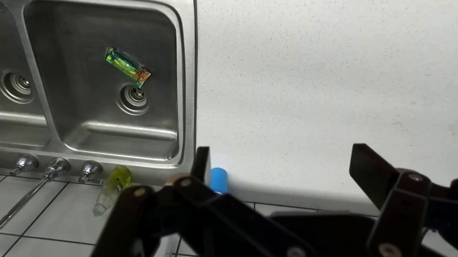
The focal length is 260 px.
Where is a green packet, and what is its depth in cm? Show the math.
Pixel: (123, 65)
Edge pixels: (106, 50), (145, 80)
Span in the image = √((145 − 106)² + (80 − 50)²) = 49 px
Real span ≈ 13.6 cm
Depth = focal length × real span ÷ span in the image = 260 × 13.6 ÷ 49 = 72.2 cm
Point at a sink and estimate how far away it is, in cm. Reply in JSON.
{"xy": [189, 89], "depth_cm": 65.7}
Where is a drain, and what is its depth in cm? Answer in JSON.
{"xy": [132, 101], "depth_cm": 85.6}
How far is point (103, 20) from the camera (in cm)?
71.2
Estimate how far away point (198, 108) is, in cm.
68.6
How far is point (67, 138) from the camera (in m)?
0.797
